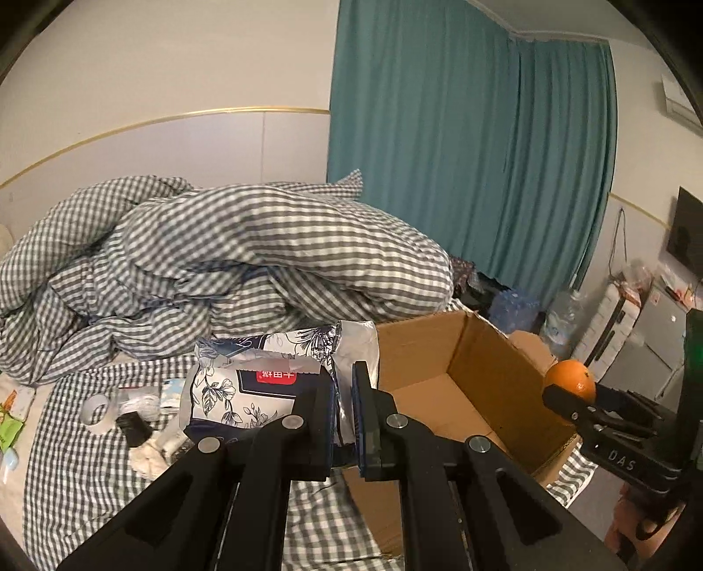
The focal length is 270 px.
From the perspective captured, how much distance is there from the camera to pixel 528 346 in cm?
33.6

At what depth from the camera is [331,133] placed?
1239mm

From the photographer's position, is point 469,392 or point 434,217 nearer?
point 469,392

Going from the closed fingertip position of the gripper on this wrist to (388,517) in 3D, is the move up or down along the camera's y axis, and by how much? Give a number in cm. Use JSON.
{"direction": "down", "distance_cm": 18.5}

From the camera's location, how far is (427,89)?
4.124 feet

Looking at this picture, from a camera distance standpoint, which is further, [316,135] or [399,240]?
[316,135]

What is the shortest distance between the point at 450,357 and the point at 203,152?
1.288 metres

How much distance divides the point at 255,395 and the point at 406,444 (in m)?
0.075

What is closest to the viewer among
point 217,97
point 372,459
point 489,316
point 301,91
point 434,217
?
point 372,459

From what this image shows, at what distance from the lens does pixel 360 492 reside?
0.251 m

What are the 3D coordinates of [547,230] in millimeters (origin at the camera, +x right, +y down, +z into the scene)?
(1628, -560, 1635)

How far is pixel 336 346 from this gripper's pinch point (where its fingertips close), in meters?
0.013

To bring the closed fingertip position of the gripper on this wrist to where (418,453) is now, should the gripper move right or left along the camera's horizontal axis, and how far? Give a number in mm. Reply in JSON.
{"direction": "right", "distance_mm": 21}

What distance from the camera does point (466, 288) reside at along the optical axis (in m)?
2.037

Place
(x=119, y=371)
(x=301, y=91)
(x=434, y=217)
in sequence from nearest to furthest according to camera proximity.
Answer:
(x=119, y=371), (x=301, y=91), (x=434, y=217)

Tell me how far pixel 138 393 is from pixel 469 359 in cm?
59.2

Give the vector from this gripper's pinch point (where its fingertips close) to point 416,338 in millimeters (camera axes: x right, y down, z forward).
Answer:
(121, 25, 292)

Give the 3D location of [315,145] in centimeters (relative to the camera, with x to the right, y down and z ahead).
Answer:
(-13.2, -78.4, 120.6)

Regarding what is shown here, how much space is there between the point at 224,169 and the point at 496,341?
128.4 cm

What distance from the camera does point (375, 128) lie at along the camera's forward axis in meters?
1.311

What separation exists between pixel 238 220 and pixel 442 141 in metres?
1.679

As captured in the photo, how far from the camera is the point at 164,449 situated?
0.314m

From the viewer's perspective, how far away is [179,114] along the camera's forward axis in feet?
2.812

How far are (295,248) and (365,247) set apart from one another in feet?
0.359

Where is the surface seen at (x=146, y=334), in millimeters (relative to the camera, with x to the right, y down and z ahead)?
(-421, 71, 475)

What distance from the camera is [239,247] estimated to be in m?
0.448

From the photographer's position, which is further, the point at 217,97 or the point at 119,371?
the point at 217,97
